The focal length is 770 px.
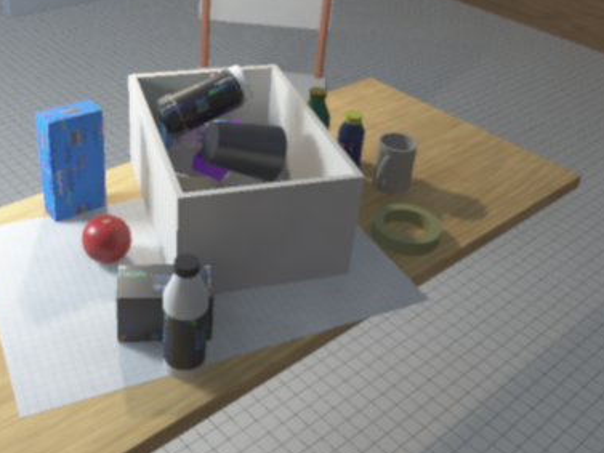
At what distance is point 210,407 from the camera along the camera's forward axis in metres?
0.935

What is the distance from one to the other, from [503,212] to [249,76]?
49.3 centimetres

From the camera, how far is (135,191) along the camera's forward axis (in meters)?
1.275

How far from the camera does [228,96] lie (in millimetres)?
1169

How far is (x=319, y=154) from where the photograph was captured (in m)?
1.172

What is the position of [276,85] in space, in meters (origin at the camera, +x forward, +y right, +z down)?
(1.320, -0.044, -0.246)

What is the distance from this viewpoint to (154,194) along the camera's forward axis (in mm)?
1137

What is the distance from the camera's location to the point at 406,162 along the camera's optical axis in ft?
4.297

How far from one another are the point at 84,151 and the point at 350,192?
1.355ft

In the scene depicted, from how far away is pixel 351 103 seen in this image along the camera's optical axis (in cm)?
162.5

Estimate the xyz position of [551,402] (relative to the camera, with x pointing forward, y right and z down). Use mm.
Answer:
(2082, 640, 448)

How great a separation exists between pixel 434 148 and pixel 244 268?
1.895ft

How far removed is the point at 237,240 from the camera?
104.3cm

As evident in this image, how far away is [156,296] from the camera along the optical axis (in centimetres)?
95.5

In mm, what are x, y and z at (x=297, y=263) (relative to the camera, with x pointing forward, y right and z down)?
(1105, -8, 51)
